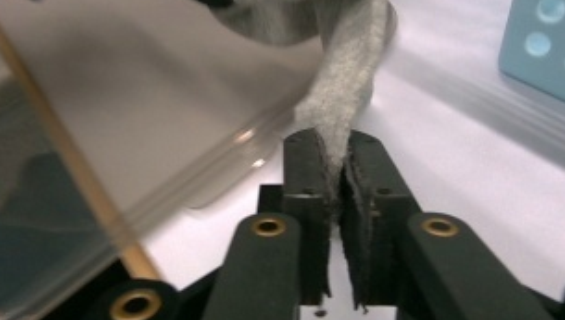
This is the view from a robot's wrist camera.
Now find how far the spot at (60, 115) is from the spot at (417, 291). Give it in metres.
Close to 0.19 m.
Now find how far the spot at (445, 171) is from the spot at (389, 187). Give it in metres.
Close to 0.08 m.
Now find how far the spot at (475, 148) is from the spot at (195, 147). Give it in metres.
Close to 0.11 m.
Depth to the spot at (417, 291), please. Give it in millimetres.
68 mm, roughly.
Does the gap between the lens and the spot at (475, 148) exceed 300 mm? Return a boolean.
False
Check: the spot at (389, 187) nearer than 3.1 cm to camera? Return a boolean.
False
